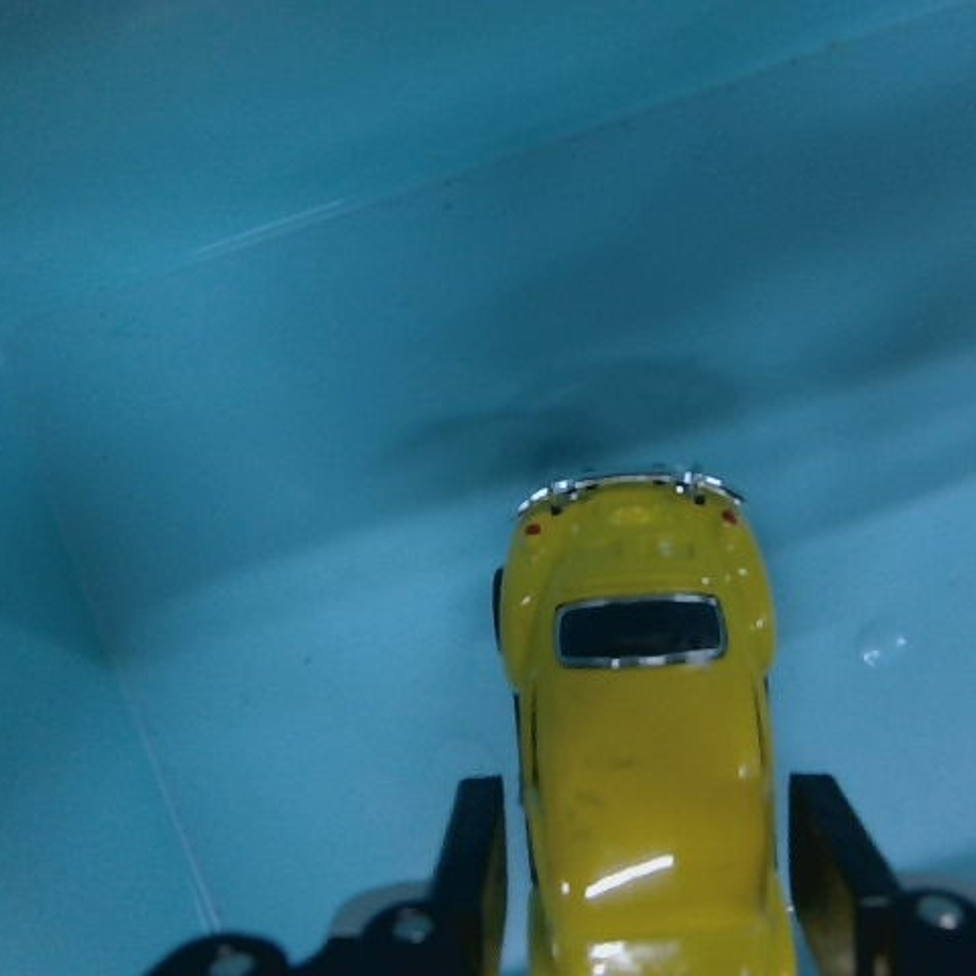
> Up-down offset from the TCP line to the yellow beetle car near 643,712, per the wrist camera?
Up 0.028 metres.
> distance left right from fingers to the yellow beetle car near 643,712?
Left 0.002 metres.
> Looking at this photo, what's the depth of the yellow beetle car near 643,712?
Approximately 0.136 metres.
